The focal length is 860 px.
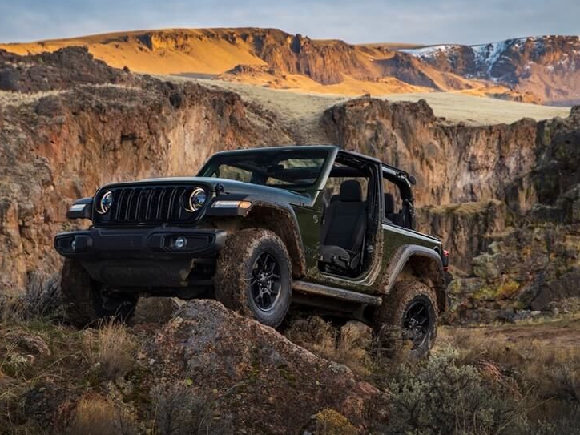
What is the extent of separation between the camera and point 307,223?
834 centimetres

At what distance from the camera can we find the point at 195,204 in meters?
7.51

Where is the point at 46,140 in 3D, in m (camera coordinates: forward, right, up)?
(53.06, -15.11, 4.76)

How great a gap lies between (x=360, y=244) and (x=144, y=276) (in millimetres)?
2940

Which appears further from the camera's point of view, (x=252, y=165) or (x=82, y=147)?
(x=82, y=147)

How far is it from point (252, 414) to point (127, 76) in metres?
62.9

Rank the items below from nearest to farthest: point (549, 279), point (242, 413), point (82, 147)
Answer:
point (242, 413) → point (549, 279) → point (82, 147)

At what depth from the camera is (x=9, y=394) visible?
5330 millimetres

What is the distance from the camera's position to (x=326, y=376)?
6.63 metres

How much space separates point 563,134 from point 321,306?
3907 cm

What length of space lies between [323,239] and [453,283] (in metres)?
24.2

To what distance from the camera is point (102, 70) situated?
67091mm

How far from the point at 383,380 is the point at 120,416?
3.18m

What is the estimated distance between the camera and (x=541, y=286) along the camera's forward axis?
31159mm

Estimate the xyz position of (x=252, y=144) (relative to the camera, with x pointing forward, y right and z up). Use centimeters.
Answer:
(6991, -303, 592)

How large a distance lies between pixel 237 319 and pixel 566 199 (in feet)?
102

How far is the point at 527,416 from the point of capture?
792cm

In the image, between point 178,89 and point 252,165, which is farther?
point 178,89

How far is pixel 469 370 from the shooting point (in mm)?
6739

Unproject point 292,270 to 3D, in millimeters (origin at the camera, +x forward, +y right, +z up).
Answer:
(7974, 18, -488)

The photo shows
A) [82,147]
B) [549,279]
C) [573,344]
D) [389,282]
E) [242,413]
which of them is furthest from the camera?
[82,147]

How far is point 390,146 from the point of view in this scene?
7918 cm

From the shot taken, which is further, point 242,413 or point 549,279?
point 549,279
